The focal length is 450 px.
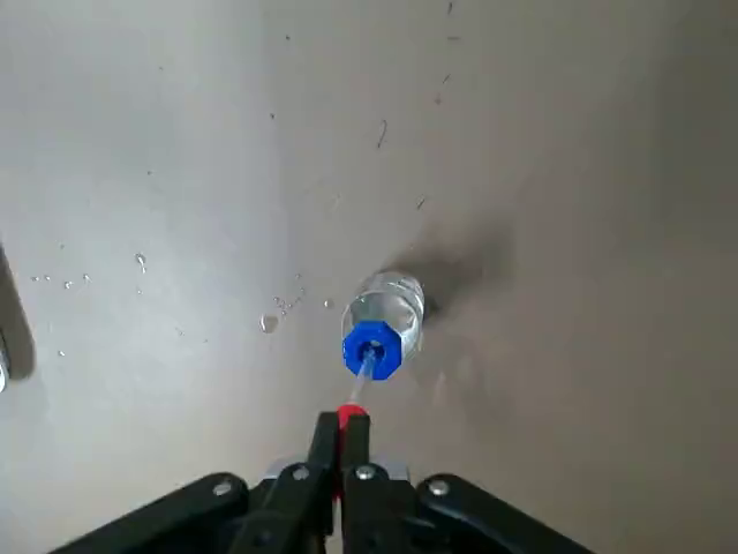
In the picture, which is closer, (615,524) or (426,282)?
(426,282)

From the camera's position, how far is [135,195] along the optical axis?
37.2cm

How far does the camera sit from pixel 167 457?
1.422ft

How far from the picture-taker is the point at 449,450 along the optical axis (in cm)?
39.2

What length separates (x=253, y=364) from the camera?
0.40 metres

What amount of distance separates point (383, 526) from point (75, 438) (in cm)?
48.0

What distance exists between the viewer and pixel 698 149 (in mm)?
310

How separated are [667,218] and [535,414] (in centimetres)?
18.3

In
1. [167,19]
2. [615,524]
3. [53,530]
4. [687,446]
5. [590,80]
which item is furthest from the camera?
[53,530]

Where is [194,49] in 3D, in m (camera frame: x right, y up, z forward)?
(-0.134, 0.175, 0.338)

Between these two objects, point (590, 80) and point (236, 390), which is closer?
point (590, 80)

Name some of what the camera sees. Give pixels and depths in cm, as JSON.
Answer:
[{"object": "dropper bottle", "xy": [391, 302], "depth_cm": 30.0}, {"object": "red bulb", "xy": [352, 411], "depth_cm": 15.3}]

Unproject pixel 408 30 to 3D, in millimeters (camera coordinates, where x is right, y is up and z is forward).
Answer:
(27, 177, 316)

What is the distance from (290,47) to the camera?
12.95 inches

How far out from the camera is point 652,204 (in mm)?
323

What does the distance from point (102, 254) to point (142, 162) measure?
0.09 metres

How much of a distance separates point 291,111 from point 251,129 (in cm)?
3.5

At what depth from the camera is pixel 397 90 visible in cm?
32.7
